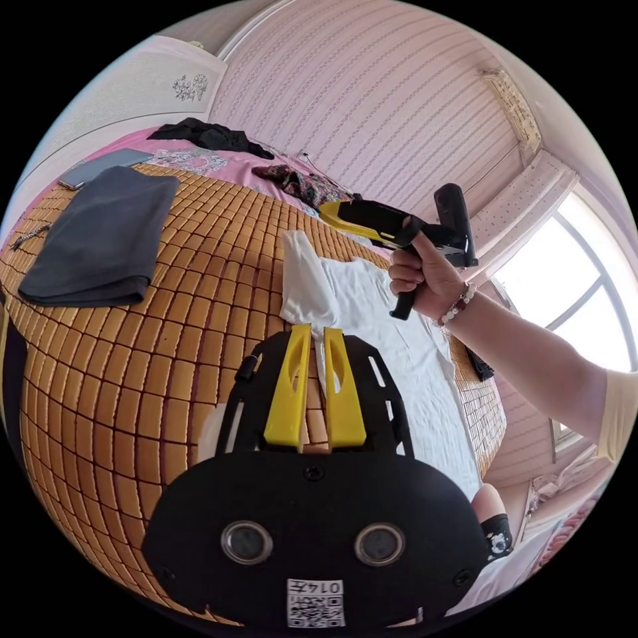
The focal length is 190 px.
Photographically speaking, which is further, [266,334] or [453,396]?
[453,396]

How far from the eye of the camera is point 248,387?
7.6 cm

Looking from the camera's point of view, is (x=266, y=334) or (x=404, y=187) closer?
(x=266, y=334)

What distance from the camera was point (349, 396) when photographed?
0.248 ft

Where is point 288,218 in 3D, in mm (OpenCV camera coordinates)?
(-81, -243, 390)

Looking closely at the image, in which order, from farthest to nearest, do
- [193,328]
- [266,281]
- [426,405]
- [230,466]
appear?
[426,405]
[266,281]
[193,328]
[230,466]

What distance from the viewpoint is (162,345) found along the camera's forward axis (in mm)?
136

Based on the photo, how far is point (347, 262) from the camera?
1.337ft

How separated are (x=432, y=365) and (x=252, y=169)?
77.8 cm

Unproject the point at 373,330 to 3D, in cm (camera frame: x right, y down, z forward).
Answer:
(9.3, 1.2, 33.7)

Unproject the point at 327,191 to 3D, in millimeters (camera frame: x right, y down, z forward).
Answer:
(16, -490, 589)

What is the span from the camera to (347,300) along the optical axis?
0.339m

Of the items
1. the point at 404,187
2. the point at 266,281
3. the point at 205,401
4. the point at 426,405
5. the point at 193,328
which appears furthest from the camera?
the point at 404,187

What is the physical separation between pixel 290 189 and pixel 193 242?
41.6cm

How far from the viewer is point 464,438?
13.14 inches

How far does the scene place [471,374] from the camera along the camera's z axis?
0.587 m

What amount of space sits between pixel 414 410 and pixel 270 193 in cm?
61.4

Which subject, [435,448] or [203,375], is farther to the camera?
[435,448]

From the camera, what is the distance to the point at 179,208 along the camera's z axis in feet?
0.740

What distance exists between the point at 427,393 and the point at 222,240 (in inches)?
18.37

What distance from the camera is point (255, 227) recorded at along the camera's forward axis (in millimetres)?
306

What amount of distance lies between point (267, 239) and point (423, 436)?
0.439 meters

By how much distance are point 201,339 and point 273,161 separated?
0.923m
